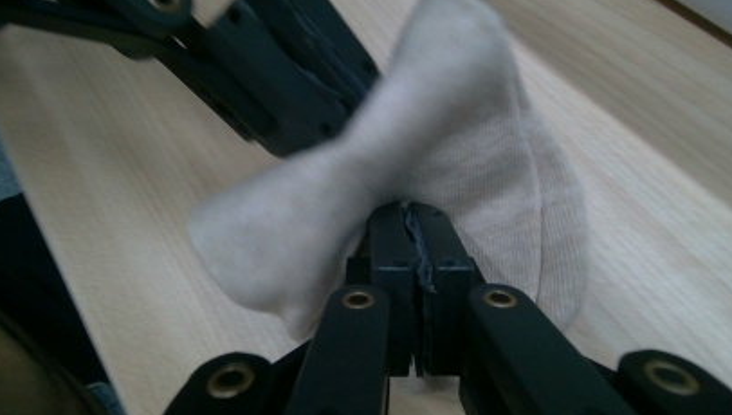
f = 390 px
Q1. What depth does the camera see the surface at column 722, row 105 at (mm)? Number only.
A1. 121

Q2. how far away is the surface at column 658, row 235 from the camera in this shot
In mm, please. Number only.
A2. 112

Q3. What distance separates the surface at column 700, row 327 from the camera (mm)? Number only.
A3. 103

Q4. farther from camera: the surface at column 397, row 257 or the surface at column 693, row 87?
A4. surface at column 693, row 87

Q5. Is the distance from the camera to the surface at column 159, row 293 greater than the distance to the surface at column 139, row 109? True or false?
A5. False

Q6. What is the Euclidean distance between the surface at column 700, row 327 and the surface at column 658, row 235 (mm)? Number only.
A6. 26

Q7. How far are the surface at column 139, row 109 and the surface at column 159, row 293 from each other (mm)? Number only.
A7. 74

